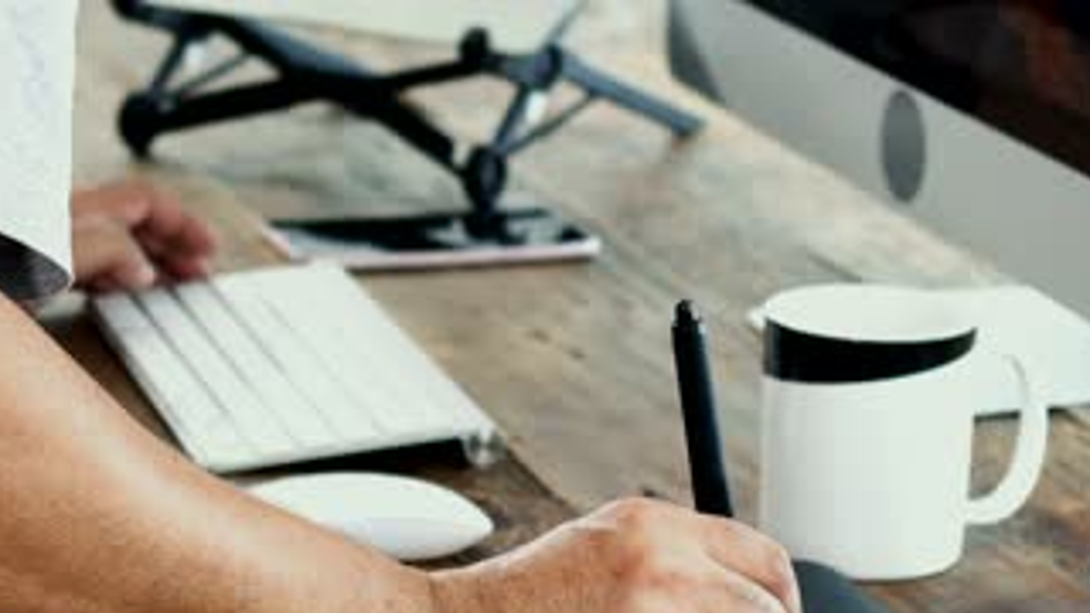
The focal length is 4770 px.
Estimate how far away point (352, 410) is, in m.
1.950
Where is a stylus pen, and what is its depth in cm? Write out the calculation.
Pixel: (699, 413)
Edges: (682, 301), (713, 512)
Size in the image = √((713 - 682)² + (512 - 301)²) = 213 px
Real size ≈ 7.6 cm
Distance from the camera = focal length · real size / size in the image = 4770 · 7.6 / 213 = 170.2 cm
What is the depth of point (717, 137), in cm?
243.6
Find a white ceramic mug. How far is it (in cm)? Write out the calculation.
Pixel: (880, 430)
Edges: (846, 287), (914, 577)
Size in the image = √((914 - 846)² + (577 - 287)²) = 298 px
Real size ≈ 11.2 cm
Distance from the camera = focal length · real size / size in the image = 4770 · 11.2 / 298 = 179.3 cm
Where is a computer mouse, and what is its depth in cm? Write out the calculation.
Pixel: (383, 512)
Edges: (250, 488), (492, 532)
Size in the image = √((492 - 250)² + (532 - 488)²) = 246 px
Real size ≈ 9.3 cm
Distance from the camera = focal length · real size / size in the image = 4770 · 9.3 / 246 = 180.3 cm
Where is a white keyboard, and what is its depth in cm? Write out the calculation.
Pixel: (284, 369)
Edges: (97, 321), (492, 423)
Size in the image = √((492 - 97)² + (423 - 321)²) = 408 px
Real size ≈ 17.2 cm
Distance from the camera = focal length · real size / size in the image = 4770 · 17.2 / 408 = 201.1 cm
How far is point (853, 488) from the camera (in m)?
1.796
